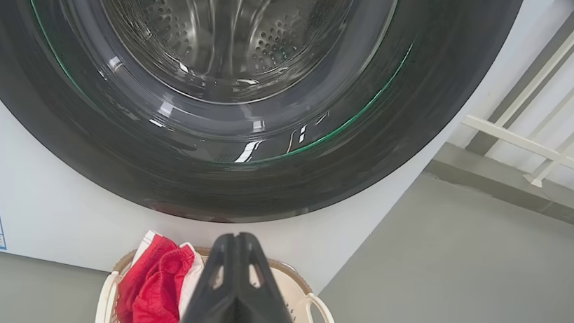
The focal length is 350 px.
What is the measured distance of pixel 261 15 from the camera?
35.1 cm

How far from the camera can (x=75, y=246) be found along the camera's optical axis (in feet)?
1.514

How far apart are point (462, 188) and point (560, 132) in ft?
1.725

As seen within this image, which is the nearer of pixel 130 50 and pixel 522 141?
pixel 130 50

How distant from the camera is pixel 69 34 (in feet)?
0.972

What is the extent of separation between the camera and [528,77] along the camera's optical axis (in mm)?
1459

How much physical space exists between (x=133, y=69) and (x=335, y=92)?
216 mm

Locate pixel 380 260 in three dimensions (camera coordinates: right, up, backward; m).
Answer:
(0.224, -0.240, -0.843)

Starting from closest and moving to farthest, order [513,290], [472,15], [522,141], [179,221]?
1. [472,15]
2. [179,221]
3. [513,290]
4. [522,141]

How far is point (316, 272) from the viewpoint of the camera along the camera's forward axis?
55.1 cm

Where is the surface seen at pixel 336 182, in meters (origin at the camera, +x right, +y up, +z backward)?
(0.054, -0.024, -0.390)

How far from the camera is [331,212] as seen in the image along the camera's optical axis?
18.65 inches

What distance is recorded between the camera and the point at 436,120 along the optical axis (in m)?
0.354

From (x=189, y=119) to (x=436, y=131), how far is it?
10.16 inches

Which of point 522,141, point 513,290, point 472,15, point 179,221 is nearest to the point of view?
point 472,15

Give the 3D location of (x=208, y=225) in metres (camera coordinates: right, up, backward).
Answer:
(-0.108, -0.089, -0.461)

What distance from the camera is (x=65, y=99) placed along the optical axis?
1.007 ft

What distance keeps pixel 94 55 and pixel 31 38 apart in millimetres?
59

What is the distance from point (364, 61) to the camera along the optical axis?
35.1 cm

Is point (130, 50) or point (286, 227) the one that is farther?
point (286, 227)

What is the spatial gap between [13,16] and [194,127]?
196mm

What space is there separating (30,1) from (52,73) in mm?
62

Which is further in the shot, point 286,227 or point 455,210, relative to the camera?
point 455,210
